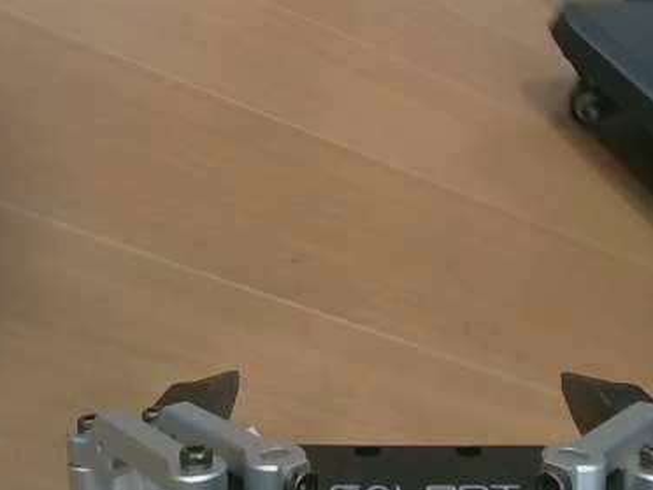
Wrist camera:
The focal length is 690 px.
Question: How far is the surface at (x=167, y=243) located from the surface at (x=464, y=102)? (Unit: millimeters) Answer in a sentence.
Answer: The distance of the surface at (x=167, y=243) from the surface at (x=464, y=102) is about 279 mm.

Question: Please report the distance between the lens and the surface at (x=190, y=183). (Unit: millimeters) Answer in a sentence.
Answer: Seen from the camera, the surface at (x=190, y=183) lies at a depth of 357 mm.

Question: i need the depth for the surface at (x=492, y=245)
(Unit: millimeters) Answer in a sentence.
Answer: The camera sees the surface at (x=492, y=245) at a depth of 412 mm.

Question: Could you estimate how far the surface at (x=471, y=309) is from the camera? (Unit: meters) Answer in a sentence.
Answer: Measured from the camera, the surface at (x=471, y=309) is 0.369 m away.

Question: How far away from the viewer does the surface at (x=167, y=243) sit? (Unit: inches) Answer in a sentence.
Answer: The surface at (x=167, y=243) lies at roughly 12.9 in from the camera.

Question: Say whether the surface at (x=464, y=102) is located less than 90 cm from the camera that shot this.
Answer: Yes.

